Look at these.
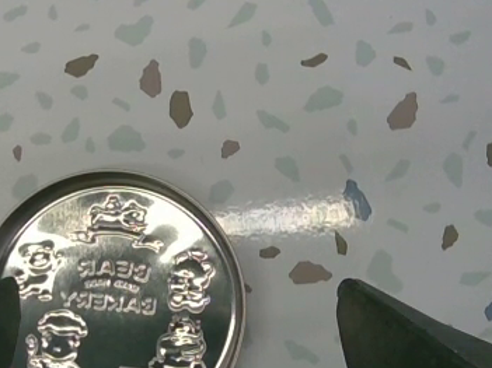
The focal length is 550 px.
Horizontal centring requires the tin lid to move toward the right.
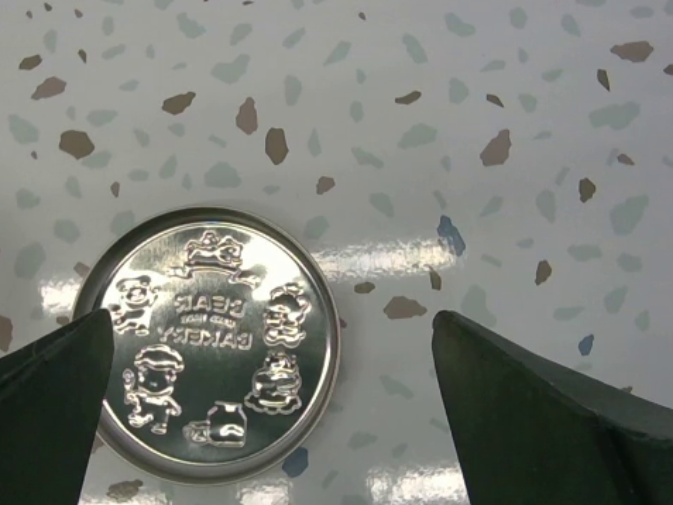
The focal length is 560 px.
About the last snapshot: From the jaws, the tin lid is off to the left as seen in the photo.
